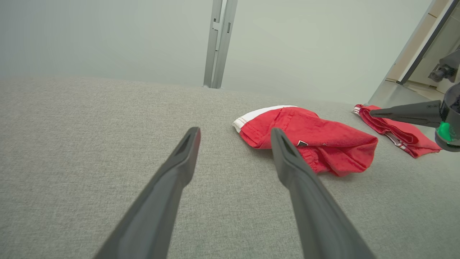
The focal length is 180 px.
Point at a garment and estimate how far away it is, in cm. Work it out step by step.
Location: (336, 148)
Edge pixels: (244, 114), (370, 164)
Size in the image = sqrt((370 - 244)**2 + (164 - 114)**2) = 136 px
Physical size ~ 20.0 cm
Distance from the camera = focal length * physical size / size in the image = 180 * 20.0 / 136 = 26.5 cm
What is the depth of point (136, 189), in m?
0.19
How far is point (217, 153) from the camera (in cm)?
25.4
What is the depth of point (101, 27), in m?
0.58
